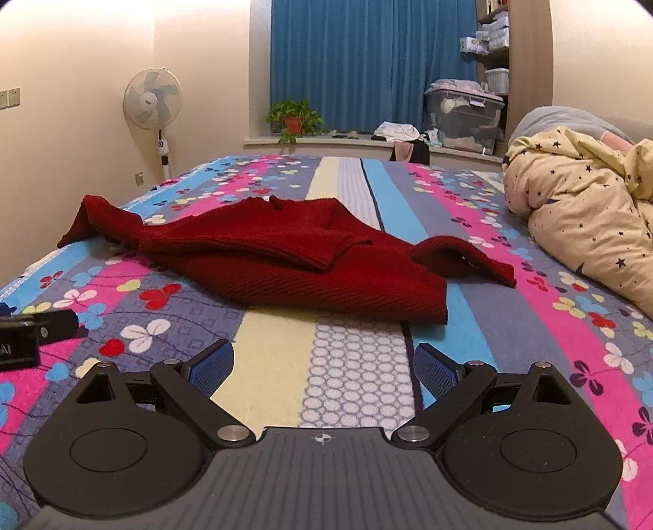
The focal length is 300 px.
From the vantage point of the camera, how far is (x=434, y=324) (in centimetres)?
37.3

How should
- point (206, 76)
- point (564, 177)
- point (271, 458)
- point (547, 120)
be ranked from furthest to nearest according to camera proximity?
point (206, 76)
point (547, 120)
point (564, 177)
point (271, 458)

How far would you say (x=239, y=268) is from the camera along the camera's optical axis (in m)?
0.390

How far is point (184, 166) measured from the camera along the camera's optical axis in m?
2.034

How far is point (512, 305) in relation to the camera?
1.362ft

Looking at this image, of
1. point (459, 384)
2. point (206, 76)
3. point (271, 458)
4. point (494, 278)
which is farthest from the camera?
point (206, 76)

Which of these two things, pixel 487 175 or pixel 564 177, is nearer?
pixel 564 177

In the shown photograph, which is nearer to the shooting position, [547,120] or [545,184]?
[545,184]

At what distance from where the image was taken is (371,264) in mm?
400

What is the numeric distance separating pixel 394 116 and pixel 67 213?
8.345 feet

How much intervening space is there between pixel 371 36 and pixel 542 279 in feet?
8.332

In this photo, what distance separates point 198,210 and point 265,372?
619 millimetres

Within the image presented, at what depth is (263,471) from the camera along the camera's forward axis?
46mm

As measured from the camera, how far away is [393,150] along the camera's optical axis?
1947 mm

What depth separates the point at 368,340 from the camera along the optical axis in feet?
1.138

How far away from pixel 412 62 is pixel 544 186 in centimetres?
219.4

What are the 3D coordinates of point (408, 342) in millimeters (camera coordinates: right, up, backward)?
(99, -81, -344)

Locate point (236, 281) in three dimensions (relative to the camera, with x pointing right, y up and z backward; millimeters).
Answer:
(-112, -10, -385)

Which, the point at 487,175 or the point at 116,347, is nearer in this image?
the point at 116,347

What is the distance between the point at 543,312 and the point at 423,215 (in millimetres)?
451

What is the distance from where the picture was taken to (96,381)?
0.229 ft

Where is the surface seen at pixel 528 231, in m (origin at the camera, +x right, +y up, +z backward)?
(0.603, 0.122, -0.748)

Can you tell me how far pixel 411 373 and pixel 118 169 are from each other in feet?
7.071
